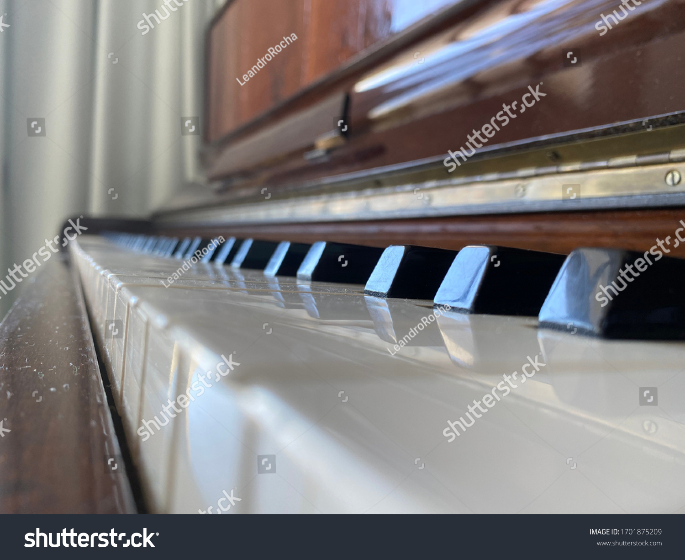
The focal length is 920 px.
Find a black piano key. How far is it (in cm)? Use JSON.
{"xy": [498, 281], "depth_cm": 17.4}
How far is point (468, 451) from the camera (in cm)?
8.9
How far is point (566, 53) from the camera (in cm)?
21.1
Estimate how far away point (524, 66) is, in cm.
22.6
